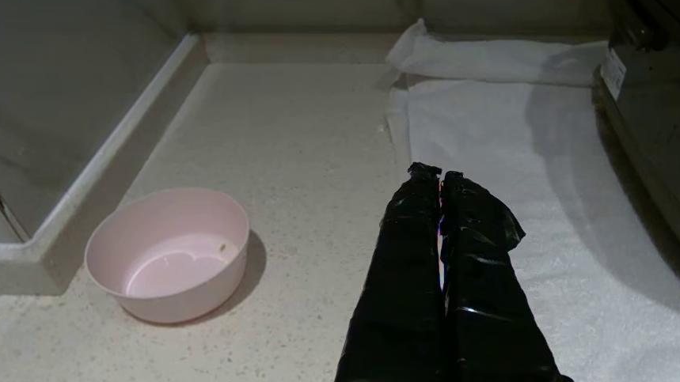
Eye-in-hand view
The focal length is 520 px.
### To drag the small pale pink bowl located at [168, 247] toward the centre of the photo, which way should it be pulled, right or left?
right

### Which side, right or left, should the arm veer to avoid clipping the small pale pink bowl located at [168, 247]?
right

